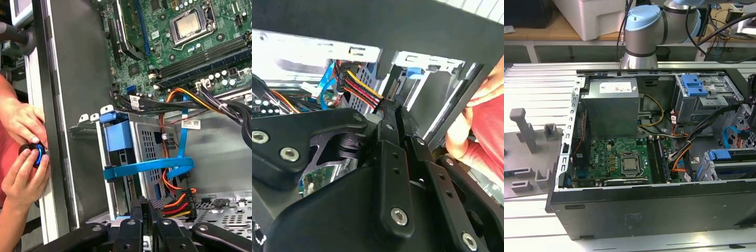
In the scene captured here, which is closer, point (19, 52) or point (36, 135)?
point (36, 135)

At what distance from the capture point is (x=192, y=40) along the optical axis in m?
0.319

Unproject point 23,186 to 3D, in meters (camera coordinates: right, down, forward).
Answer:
(-0.228, 0.134, 0.461)

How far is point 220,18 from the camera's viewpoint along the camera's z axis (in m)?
0.301

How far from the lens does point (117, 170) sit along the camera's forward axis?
0.171 metres

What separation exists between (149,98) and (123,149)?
0.523ft

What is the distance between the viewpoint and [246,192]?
0.285m

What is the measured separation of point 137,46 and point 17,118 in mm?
346

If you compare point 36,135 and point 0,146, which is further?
point 0,146

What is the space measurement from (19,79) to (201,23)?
2.090 m

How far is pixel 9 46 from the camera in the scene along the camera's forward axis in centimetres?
192.0

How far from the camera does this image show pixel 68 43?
29.6 cm

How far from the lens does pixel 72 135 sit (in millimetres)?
270

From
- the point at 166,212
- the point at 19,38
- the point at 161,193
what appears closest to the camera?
the point at 166,212

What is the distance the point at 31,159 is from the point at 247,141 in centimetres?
43.1

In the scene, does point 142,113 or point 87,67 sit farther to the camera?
point 87,67

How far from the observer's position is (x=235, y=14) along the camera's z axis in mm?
290

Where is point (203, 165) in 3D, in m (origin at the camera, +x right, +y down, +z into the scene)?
(0.122, 0.062, 0.319)

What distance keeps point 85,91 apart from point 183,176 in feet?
0.633

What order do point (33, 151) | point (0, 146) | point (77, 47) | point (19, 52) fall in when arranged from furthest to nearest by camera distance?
point (19, 52), point (0, 146), point (33, 151), point (77, 47)

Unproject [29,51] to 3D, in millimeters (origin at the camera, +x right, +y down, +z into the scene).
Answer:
(-266, -206, 583)

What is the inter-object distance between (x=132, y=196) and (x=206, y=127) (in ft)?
0.576

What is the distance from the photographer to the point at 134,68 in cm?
37.6
